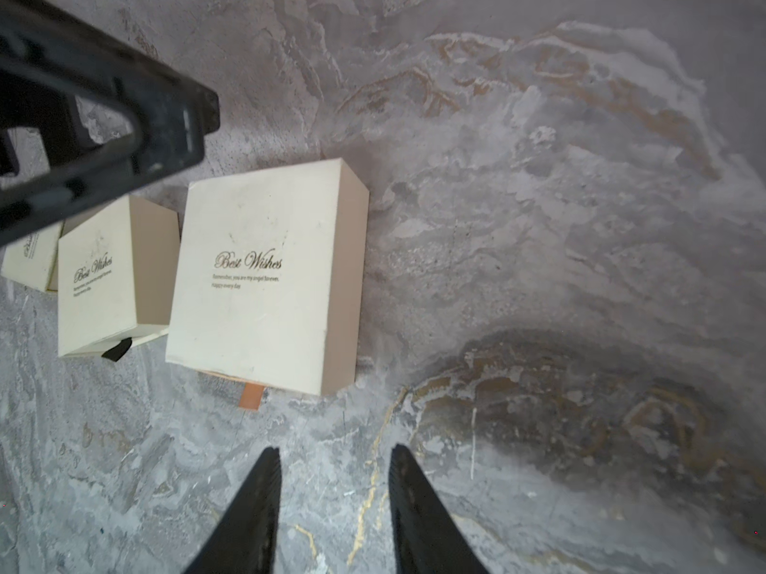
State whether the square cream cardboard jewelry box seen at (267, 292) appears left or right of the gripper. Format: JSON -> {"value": "left"}
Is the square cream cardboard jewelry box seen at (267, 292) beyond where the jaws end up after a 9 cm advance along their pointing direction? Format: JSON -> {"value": false}
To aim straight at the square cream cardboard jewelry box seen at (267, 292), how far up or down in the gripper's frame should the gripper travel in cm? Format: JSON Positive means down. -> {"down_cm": -2.1}
